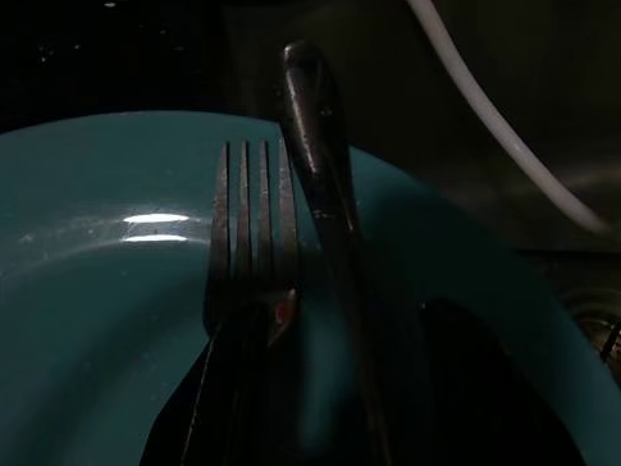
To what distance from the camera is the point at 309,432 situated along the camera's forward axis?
108 mm

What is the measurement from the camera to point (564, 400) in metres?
0.099

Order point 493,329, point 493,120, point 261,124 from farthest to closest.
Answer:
point 493,120 > point 261,124 > point 493,329

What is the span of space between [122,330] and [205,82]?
0.097 m

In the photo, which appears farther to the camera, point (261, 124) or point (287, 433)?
point (261, 124)

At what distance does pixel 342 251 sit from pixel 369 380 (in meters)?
0.029

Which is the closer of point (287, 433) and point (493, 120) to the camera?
point (287, 433)

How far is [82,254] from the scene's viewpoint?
0.445 feet

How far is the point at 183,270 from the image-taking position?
132mm

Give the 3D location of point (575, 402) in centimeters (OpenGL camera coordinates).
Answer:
(5.1, -3.3, -9.9)

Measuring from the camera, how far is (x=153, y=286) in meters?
0.132

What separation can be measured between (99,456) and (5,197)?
0.233 ft

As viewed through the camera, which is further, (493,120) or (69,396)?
(493,120)

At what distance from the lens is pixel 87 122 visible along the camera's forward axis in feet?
0.476

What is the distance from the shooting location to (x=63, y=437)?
4.47 inches

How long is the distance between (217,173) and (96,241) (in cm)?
3.6

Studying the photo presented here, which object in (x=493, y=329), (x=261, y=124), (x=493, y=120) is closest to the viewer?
(x=493, y=329)

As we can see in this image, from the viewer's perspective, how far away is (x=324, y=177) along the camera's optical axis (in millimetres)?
117

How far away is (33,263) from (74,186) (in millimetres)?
25

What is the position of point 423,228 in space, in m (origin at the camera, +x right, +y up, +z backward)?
(0.025, 0.001, -0.118)

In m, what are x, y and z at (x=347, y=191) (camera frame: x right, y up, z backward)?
(0.008, 0.009, -0.118)

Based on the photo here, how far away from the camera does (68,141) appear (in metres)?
0.145

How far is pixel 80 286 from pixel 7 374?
0.086ft
